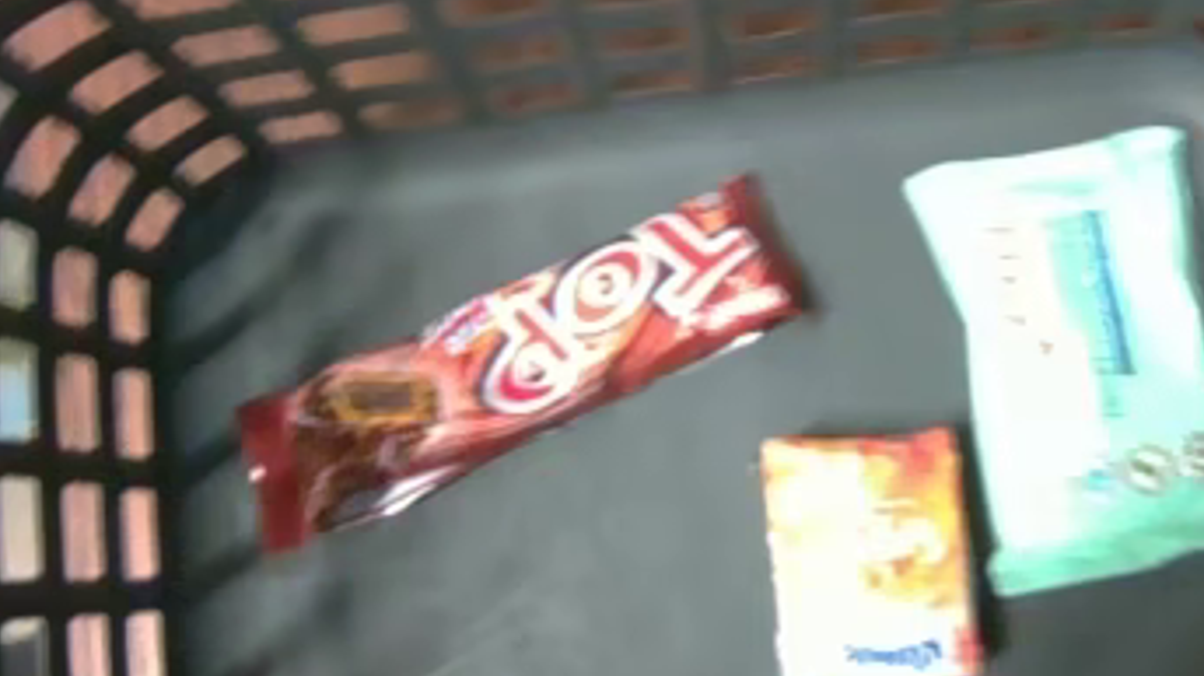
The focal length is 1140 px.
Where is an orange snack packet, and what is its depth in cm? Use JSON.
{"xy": [866, 492], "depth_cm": 31.5}
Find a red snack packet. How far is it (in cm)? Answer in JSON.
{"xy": [670, 295], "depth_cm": 33.1}
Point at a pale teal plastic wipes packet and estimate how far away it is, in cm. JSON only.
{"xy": [1114, 453], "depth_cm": 32.5}
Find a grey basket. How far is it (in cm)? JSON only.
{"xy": [134, 89], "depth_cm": 29.9}
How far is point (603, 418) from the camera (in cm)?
34.9
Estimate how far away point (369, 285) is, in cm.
35.7
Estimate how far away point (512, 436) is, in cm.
33.4
